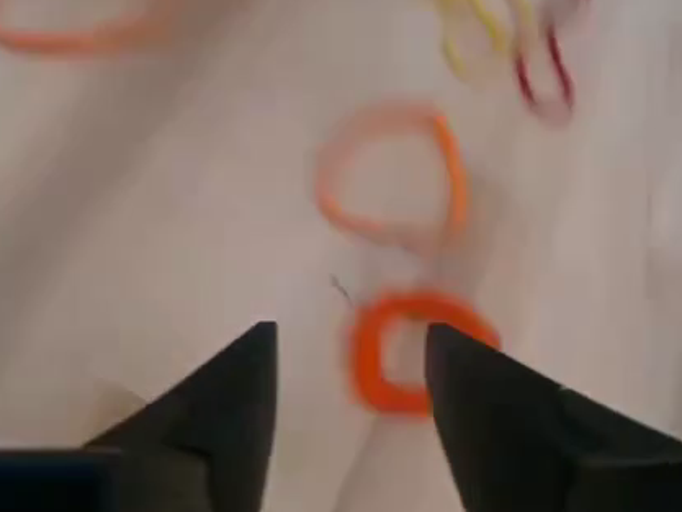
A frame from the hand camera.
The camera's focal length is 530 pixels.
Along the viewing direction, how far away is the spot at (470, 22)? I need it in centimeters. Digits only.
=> 23.9
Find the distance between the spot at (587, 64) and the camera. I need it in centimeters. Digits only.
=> 25.9
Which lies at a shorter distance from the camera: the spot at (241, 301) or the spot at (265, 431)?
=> spot at (265, 431)
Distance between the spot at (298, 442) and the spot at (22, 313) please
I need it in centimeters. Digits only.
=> 9.5
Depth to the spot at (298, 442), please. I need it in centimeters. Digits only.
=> 17.3
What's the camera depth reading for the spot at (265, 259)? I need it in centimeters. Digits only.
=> 18.3
